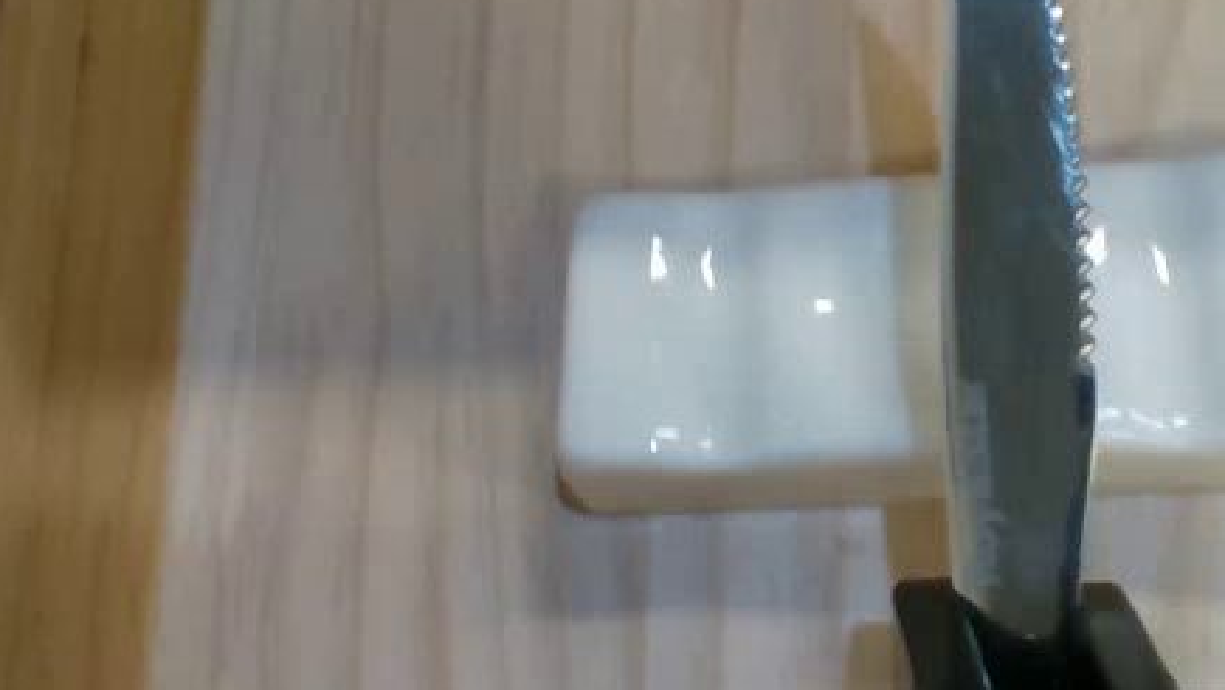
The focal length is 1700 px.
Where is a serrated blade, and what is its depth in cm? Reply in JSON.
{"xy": [1018, 285], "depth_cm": 16.3}
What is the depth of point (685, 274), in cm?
23.0
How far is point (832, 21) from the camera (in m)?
0.259
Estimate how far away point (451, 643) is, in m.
0.242
